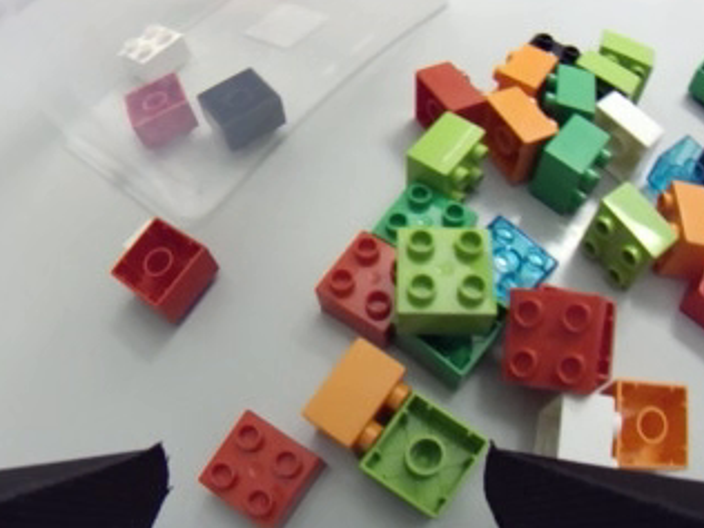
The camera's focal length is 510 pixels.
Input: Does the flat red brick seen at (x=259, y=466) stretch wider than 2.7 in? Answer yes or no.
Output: No
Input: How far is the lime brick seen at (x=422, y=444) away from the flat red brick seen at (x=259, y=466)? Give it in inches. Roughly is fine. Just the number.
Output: 2
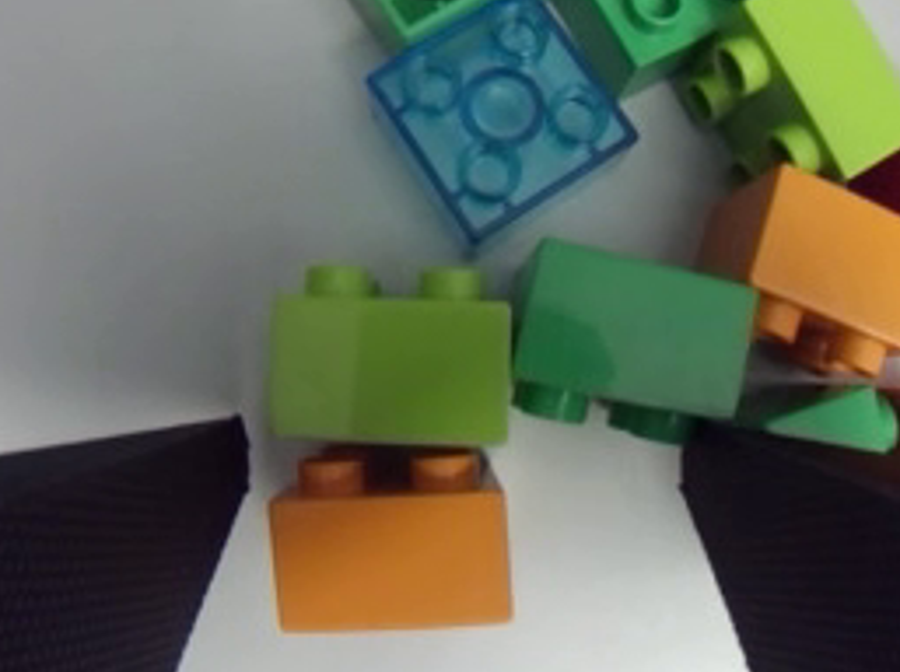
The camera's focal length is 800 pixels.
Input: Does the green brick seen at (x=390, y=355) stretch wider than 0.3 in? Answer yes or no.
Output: Yes
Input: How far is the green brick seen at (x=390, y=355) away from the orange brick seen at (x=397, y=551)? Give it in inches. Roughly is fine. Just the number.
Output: 1
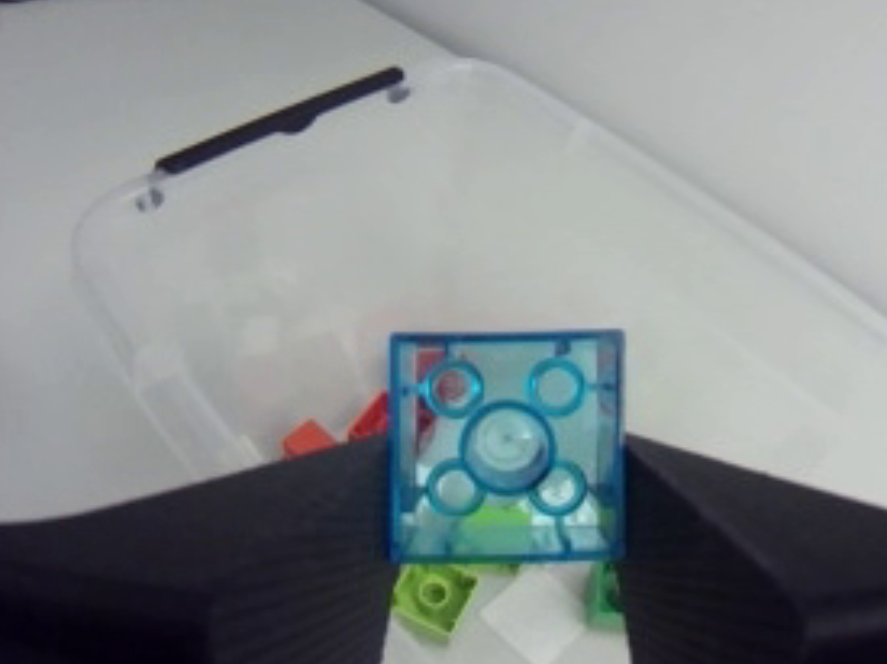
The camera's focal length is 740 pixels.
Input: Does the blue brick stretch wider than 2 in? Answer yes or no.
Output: No
